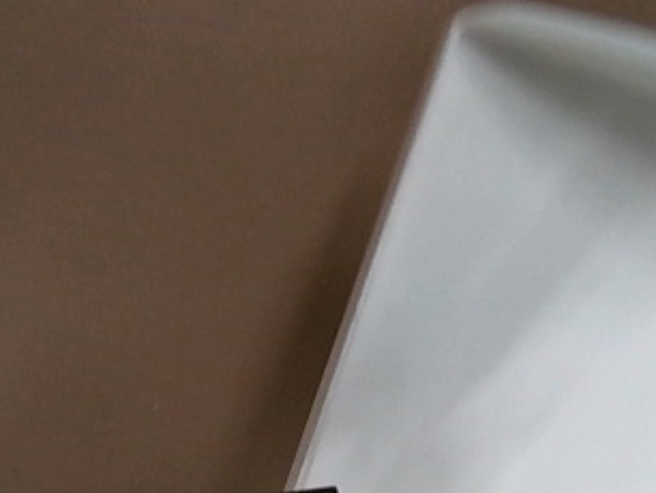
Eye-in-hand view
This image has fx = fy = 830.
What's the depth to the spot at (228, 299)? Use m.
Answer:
0.377 m
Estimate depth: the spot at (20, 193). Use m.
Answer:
0.356 m
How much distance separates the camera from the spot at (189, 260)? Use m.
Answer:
0.371 m
